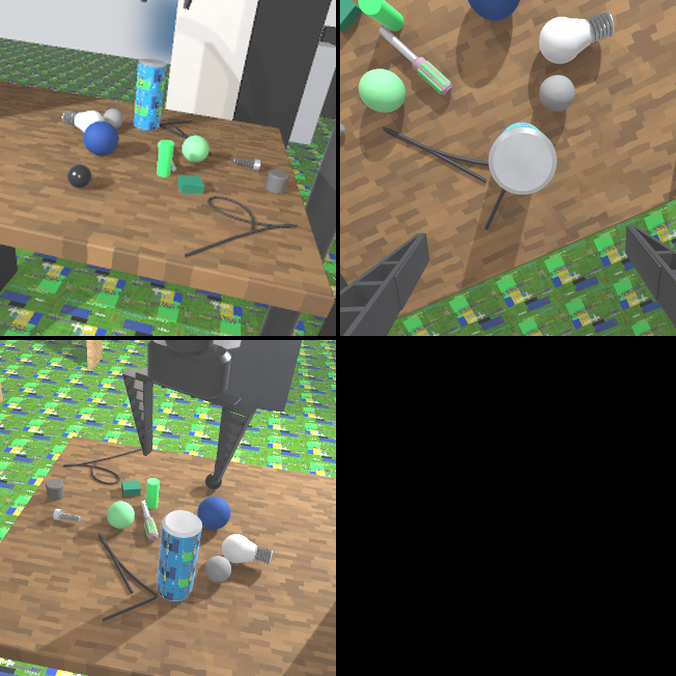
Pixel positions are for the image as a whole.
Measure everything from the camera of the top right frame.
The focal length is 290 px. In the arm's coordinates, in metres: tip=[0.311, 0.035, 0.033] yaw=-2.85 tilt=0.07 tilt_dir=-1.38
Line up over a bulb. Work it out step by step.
Bulb: pixel (573, 35)
Spot straight below the gripper: (523, 188)
Offset right in the image: about 0.055 m
Offset up in the image: about 0.131 m
Image right, in the arm's axes = (cos(yaw), sin(yaw)) = (cos(-2.85), sin(-2.85)) = (-0.958, -0.287)
Image up, in the arm's axes = (-sin(yaw), cos(yaw)) = (0.287, -0.958)
Move = offset right * image right + offset up * image up = 0.055 * (-0.958, -0.287) + 0.131 * (0.287, -0.958) = (-0.015, -0.141) m
Goal = tip + move = (0.311, 0.035) + (-0.015, -0.141) = (0.296, -0.106) m
Distance to move = sqrt((-0.015)^2 + (-0.141)^2) = 0.142 m
Lined up before moving (within 0.02 m)? 0.142 >= 0.02, so no
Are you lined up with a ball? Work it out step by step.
Ball: pixel (557, 93)
Spot straight below the gripper: (523, 188)
Offset right in the image: about 0.039 m
Offset up in the image: about 0.076 m
Image right, in the arm's axes = (cos(yaw), sin(yaw)) = (cos(-2.85), sin(-2.85)) = (-0.958, -0.287)
Image up, in the arm's axes = (-sin(yaw), cos(yaw)) = (0.287, -0.958)
Move = offset right * image right + offset up * image up = 0.039 * (-0.958, -0.287) + 0.076 * (0.287, -0.958) = (-0.016, -0.084) m
Goal = tip + move = (0.311, 0.035) + (-0.016, -0.084) = (0.295, -0.049) m
Distance to move = sqrt((-0.016)^2 + (-0.084)^2) = 0.086 m
Lined up (within 0.02 m)? 0.086 >= 0.02, so no
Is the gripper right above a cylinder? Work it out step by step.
Cylinder: pixel (382, 13)
Spot straight below the gripper: (523, 188)
Offset right in the image: about -0.131 m
Offset up in the image: about 0.156 m
Image right, in the arm's axes = (cos(yaw), sin(yaw)) = (cos(-2.85), sin(-2.85)) = (-0.958, -0.287)
Image up, in the arm's axes = (-sin(yaw), cos(yaw)) = (0.287, -0.958)
Move = offset right * image right + offset up * image up = -0.131 * (-0.958, -0.287) + 0.156 * (0.287, -0.958) = (0.170, -0.112) m
Goal = tip + move = (0.311, 0.035) + (0.170, -0.112) = (0.481, -0.077) m
Distance to move = sqrt(0.170^2 + (-0.112)^2) = 0.204 m
Lined up (within 0.02 m)? 0.204 >= 0.02, so no
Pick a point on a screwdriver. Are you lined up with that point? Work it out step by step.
Screwdriver: pixel (420, 65)
Spot straight below the gripper: (523, 188)
Offset right in the image: about -0.108 m
Offset up in the image: about 0.112 m
Image right, in the arm's axes = (cos(yaw), sin(yaw)) = (cos(-2.85), sin(-2.85)) = (-0.958, -0.287)
Image up, in the arm's axes = (-sin(yaw), cos(yaw)) = (0.287, -0.958)
Move = offset right * image right + offset up * image up = -0.108 * (-0.958, -0.287) + 0.112 * (0.287, -0.958) = (0.136, -0.076) m
Goal = tip + move = (0.311, 0.035) + (0.136, -0.076) = (0.447, -0.041) m
Distance to move = sqrt(0.136^2 + (-0.076)^2) = 0.156 m
Lined up (within 0.02 m)? 0.156 >= 0.02, so no
